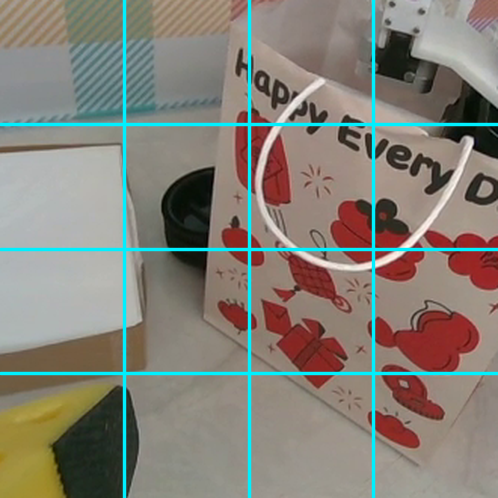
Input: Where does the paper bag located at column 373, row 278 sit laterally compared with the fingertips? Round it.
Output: right 2 cm
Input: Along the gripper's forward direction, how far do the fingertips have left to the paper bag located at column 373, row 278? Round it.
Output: 22 cm
